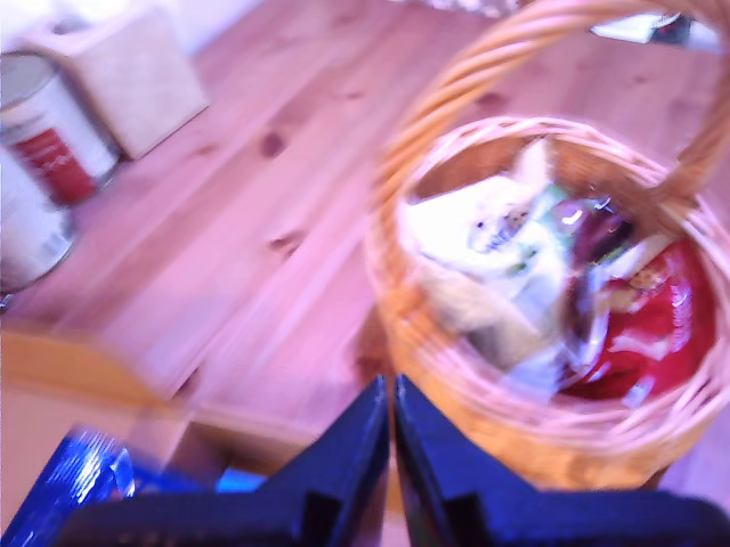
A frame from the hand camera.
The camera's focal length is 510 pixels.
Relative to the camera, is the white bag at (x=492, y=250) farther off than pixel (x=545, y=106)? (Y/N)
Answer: N
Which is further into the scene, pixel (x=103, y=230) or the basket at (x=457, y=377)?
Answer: pixel (x=103, y=230)
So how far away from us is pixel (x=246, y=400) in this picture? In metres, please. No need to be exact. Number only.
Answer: 0.37
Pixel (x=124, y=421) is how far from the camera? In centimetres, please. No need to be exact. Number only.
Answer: 30
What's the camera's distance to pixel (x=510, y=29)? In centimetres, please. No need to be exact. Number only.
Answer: 16
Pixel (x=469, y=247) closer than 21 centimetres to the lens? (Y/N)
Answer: N
